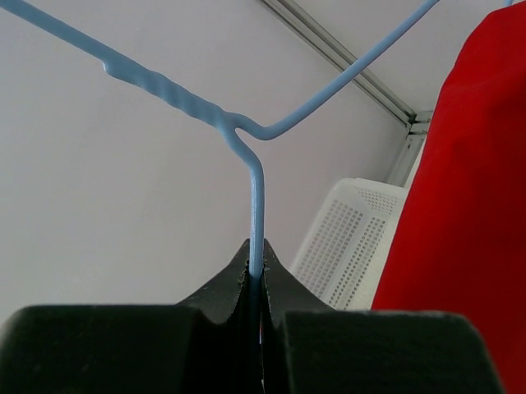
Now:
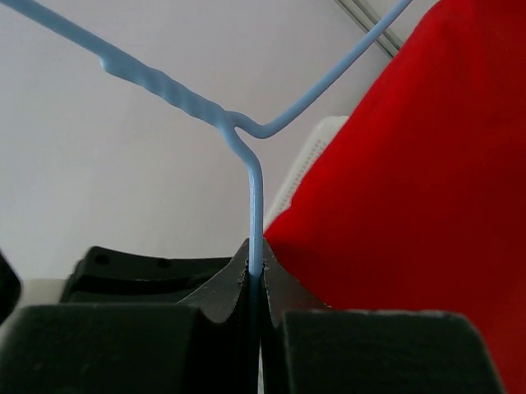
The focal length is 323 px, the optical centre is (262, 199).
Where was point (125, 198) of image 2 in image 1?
[152, 262]
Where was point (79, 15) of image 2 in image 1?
[119, 101]
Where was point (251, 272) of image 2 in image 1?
on the gripper
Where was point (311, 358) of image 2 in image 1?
on the gripper
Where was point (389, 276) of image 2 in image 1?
hidden
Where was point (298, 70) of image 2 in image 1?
[314, 136]
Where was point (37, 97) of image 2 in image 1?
[78, 173]
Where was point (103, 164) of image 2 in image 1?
[134, 231]
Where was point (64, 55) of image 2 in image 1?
[105, 135]
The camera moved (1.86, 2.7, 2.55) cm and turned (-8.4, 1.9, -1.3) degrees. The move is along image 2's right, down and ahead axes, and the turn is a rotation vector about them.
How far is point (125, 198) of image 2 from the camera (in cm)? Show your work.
Match in image 1: (152, 262)
Lens distortion: small
With the camera's turn undone = (152, 262) rotated by (8.4, -1.9, 1.3) degrees = (141, 212)
Disparity in x = 141 - 125 = 16 px
Pixels from centre = 141 - 262 = -121 px
Depth = (focal length · move right - pixels from centre · move ahead) / disparity = (323 · 1.86 - (-121) · 2.55) / 16 = (600.78 - (-308.55)) / 16 = 909.33 / 16 = 56.8 cm
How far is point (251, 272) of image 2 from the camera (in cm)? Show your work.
Match in image 1: it moves with the camera, so can't triangulate
Estimated depth ≈ 10.4 cm
